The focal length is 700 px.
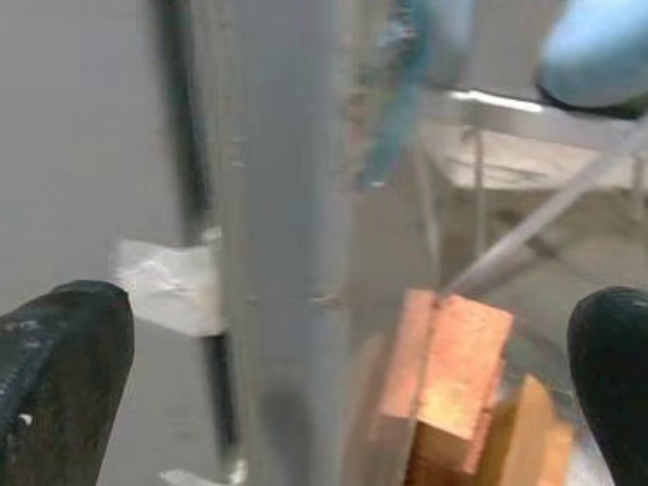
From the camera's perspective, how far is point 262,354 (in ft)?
0.76

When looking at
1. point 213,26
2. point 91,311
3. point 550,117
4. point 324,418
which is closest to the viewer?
point 91,311

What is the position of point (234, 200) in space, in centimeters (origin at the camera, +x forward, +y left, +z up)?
(19.1, 2.4, 1.2)

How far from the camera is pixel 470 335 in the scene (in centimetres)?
85.2

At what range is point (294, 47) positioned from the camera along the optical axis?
156 mm

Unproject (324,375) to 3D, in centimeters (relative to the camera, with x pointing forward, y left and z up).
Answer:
(23.5, 0.0, -4.5)

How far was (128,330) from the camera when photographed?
0.10 meters

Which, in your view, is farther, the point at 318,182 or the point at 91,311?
the point at 318,182

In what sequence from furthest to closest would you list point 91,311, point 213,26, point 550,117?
1. point 550,117
2. point 213,26
3. point 91,311

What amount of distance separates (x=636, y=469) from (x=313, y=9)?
0.354ft

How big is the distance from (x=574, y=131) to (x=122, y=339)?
82.3cm

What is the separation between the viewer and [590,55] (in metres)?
0.76

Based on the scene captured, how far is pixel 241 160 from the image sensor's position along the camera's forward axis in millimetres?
181

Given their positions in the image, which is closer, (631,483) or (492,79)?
(631,483)

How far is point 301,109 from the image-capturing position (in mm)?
166

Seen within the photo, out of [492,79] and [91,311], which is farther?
[492,79]

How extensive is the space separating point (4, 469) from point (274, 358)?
0.17 metres

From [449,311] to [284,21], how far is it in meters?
0.76

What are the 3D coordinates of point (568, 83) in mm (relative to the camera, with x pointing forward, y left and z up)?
(790, -269, 176)

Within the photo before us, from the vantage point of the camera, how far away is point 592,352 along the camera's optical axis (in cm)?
9.3

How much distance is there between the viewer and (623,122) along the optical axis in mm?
818

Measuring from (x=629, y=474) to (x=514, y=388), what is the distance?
3.308 feet
